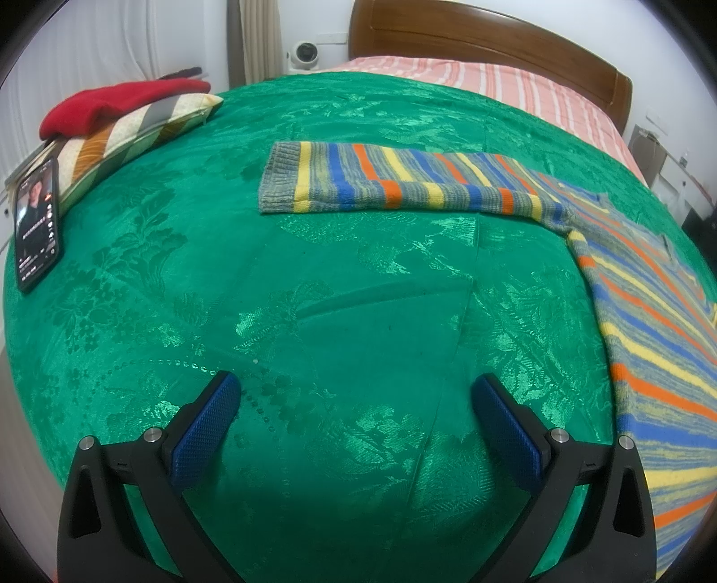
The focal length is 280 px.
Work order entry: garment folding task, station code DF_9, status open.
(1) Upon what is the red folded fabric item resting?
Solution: On a striped cushion.
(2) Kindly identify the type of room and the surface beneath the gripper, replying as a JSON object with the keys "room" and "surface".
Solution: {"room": "bedroom", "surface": "bed with a green patterned cover"}
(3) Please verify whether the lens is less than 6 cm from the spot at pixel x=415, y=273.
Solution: No
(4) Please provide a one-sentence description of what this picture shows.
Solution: The picture shows a gripper with two dark fingers above a green-covered bed, on which a multicoloured striped knitted garment is laid out, with a phone, a cushion and a red folded cloth item to the left.
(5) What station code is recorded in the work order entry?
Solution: The recorded station code is DF_9.
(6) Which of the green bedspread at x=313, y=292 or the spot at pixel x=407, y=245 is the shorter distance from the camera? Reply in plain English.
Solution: The green bedspread at x=313, y=292, it seems.
